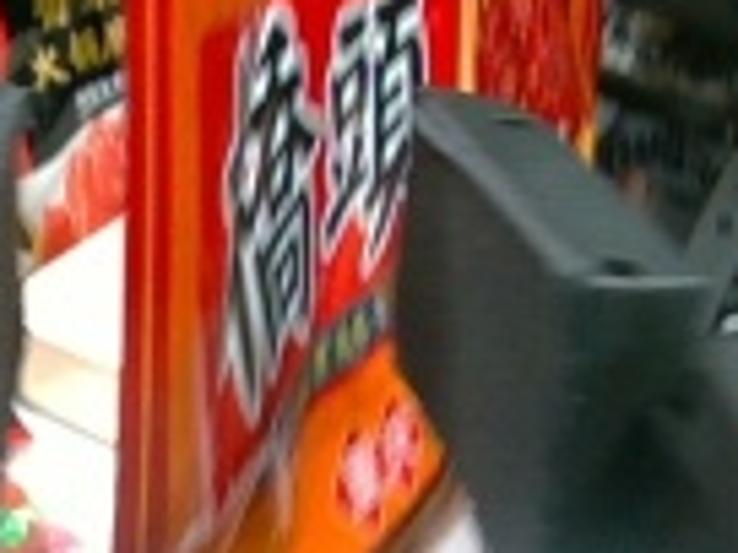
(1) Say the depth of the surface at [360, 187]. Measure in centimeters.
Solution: 14.1
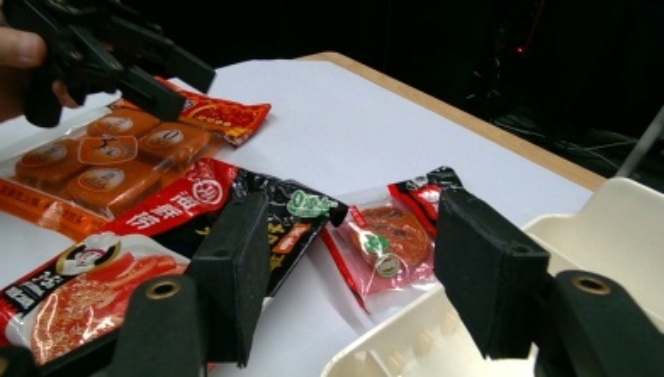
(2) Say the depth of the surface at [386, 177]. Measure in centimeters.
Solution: 37.7
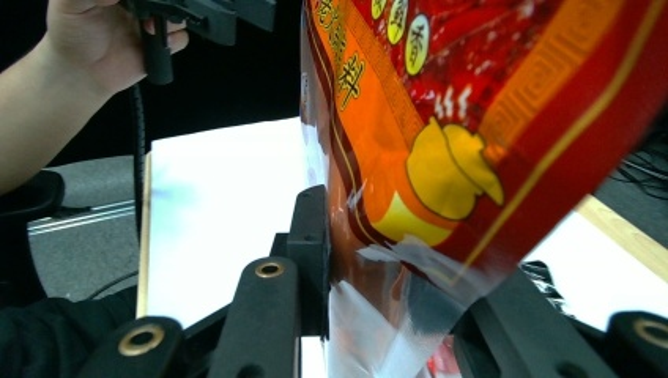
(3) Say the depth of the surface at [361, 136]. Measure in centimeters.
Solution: 6.6
